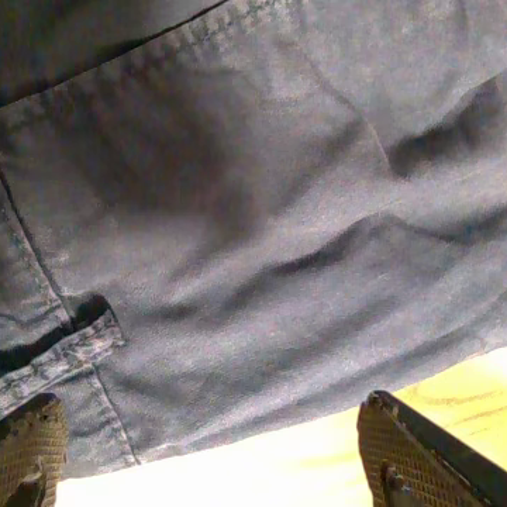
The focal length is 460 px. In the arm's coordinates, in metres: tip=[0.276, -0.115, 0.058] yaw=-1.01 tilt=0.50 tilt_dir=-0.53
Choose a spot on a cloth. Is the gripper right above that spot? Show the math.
Cloth: pixel (204, 210)
Where the gripper would land: (124, 313)
Offset right in the image ≈ 0.027 m
Offset up in the image ≈ 0.034 m
Image right, in the arm's axes = (cos(yaw), sin(yaw)) = (cos(-1.01), sin(-1.01)) = (0.532, -0.847)
Image up, in the arm's axes = (-sin(yaw), cos(yaw)) = (0.847, 0.532)
Move = offset right × image right + offset up × image up = 0.027 × (0.532, -0.847) + 0.034 × (0.847, 0.532) = (0.043, -0.005) m
New position = tip + move = (0.276, -0.115) + (0.043, -0.005) = (0.319, -0.120) m
Distance to move = √(0.043² + (-0.005)²) = 0.043 m
Lined up (within 0.02 m)? 0.043 ≥ 0.02, so no
